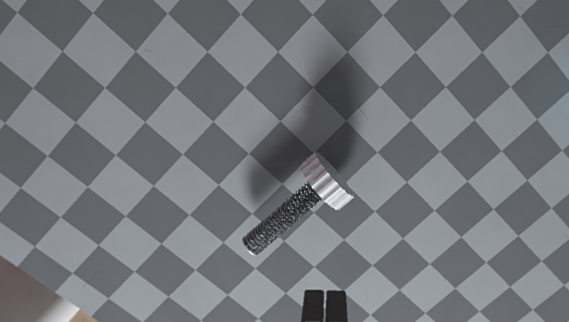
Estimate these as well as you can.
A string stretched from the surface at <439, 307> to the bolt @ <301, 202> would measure 11 centimeters.
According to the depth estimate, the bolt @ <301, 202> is 19 centimeters from the camera.
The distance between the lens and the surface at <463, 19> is 18 centimeters.
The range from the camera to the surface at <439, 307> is 22 centimeters.
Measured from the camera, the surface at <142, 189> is 21 centimeters away.
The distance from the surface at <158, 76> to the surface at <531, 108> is 18 centimeters.
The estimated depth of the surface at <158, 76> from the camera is 20 centimeters.
